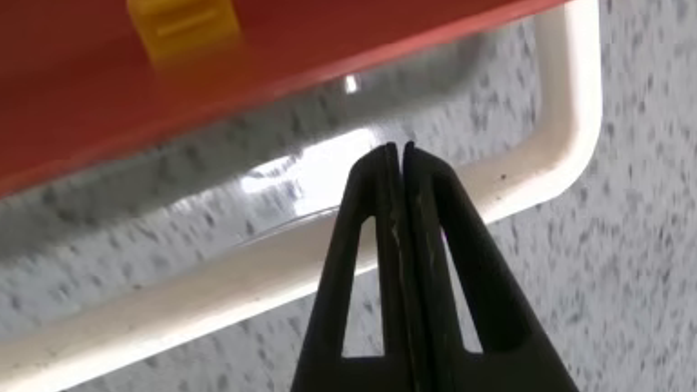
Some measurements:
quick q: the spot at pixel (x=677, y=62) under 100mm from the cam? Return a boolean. False
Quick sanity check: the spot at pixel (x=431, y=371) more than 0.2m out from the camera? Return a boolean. False
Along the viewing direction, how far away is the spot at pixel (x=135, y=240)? Approx. 15.1cm.
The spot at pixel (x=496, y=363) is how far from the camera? Approx. 8.3cm.
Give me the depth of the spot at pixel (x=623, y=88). Approx. 17.3cm.
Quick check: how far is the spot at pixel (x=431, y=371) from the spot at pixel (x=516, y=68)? Approx. 10.3cm.
